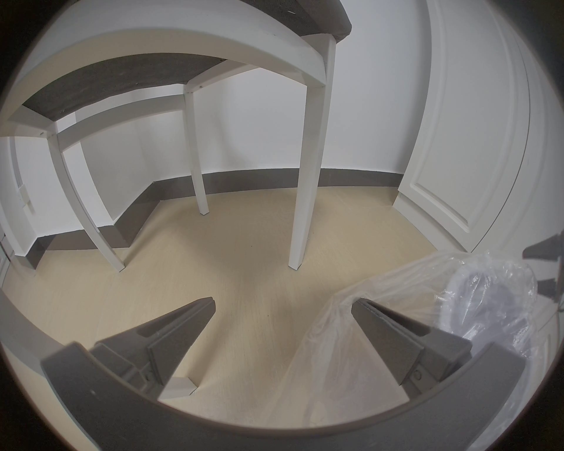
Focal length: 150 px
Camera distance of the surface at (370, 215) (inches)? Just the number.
22.0
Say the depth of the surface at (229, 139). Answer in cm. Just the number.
50.6
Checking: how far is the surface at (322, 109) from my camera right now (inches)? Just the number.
6.0
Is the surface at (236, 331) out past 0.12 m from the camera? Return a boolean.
True
